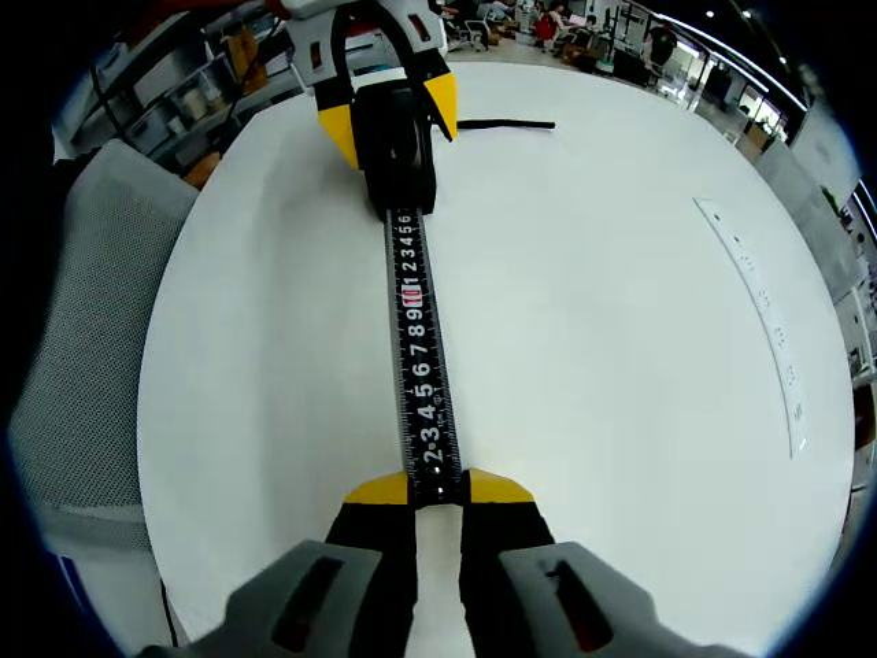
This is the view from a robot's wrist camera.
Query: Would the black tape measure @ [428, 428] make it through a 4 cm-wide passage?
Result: yes
